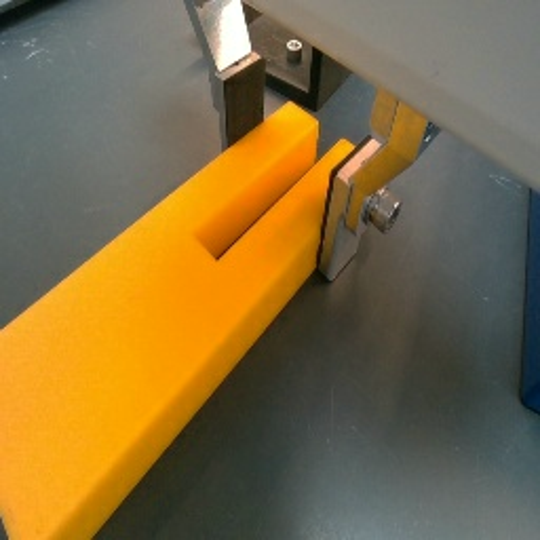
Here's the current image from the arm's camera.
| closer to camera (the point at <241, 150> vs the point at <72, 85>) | The point at <241, 150>. |
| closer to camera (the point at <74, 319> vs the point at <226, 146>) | The point at <74, 319>. |
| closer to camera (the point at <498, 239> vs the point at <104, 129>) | The point at <498, 239>. |
